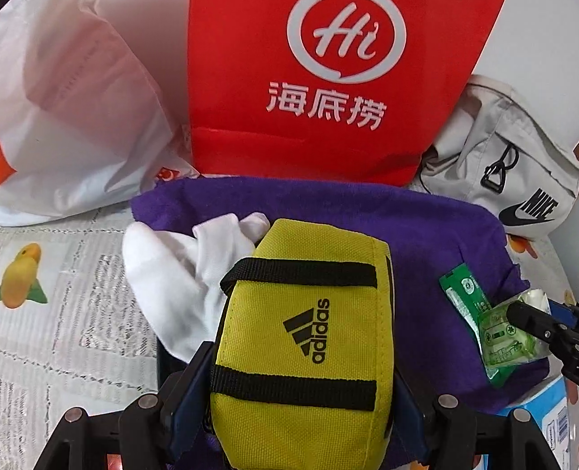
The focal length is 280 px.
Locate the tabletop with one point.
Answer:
[55,323]

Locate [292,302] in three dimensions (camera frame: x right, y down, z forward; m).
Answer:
(0.001, 0.025, 0.098)

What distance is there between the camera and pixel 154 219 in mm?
176

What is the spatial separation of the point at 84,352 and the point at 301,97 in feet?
0.817

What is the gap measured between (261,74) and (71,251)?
0.691ft

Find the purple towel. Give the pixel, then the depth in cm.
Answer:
(446, 233), 26.8 cm

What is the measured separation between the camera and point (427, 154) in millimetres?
288

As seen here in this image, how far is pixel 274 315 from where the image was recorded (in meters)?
0.096

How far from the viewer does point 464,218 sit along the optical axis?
0.877 feet

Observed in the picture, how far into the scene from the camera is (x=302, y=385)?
79 mm

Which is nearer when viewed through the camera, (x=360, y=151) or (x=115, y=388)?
(x=115, y=388)

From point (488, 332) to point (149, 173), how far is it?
325 millimetres

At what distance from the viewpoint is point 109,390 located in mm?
130

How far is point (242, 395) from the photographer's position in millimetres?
79

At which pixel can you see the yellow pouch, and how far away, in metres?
(306, 359), 0.085 metres

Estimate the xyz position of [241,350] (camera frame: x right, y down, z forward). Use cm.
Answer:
(-1.7, 3.9, 8.8)

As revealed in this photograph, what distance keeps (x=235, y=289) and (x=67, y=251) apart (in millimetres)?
188

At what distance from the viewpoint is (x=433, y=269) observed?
237 millimetres

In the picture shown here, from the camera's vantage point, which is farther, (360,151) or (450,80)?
(360,151)

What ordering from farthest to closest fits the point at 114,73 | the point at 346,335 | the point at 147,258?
1. the point at 114,73
2. the point at 147,258
3. the point at 346,335
